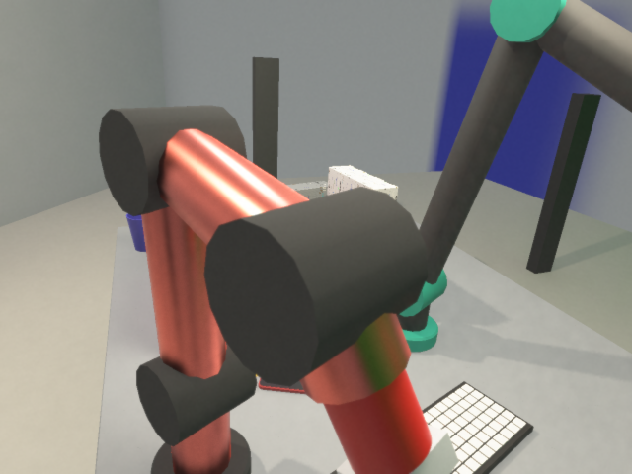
**Question:** Find the distance between the surface at (395, 330) and the camera. [cm] Leave out the unit.
**Answer:** 27.1

**Question:** Does the surface at (217, 441) or the surface at (256, 99) sit farther from the camera?
**Answer:** surface at (256, 99)

**Question:** Which one is farther, camera-wise: the surface at (519, 25) or the surface at (167, 441)?
**Answer:** surface at (519, 25)

**Question:** Hey, which is nearer the camera, the surface at (323, 195) or the surface at (241, 341)?
**Answer:** surface at (241, 341)

**Question:** Estimate the true distance between the surface at (217, 441) and the surface at (241, 341). [cm] Leave out the unit.
**Answer:** 34.0

**Question:** Please compute the straight-line distance between the surface at (256, 99) and the surface at (519, 25). [cm] Leave out the unit.
**Answer:** 223.5

**Question:** Length of the straight line joining the surface at (167, 441) and the surface at (323, 195)? [cm] Leave out the unit.
**Answer:** 89.0

